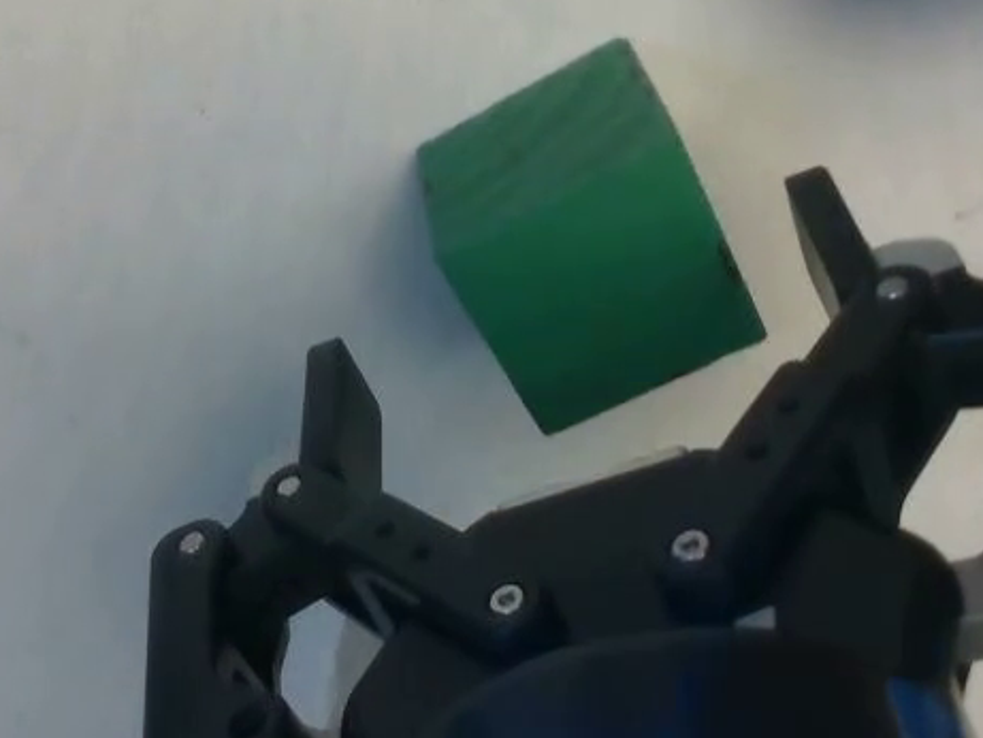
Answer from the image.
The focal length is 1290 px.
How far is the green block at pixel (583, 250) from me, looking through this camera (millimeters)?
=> 237 mm
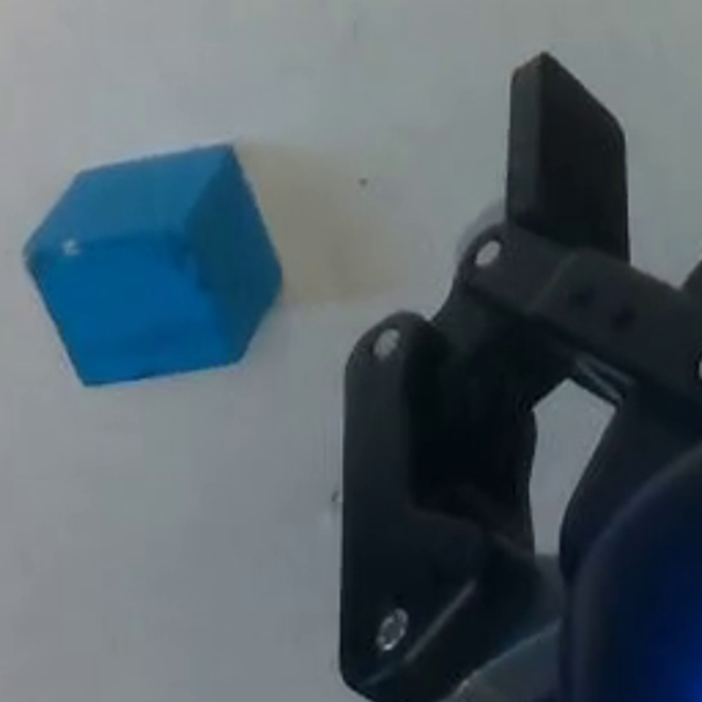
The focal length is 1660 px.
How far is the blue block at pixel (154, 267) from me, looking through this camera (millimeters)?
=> 471 mm
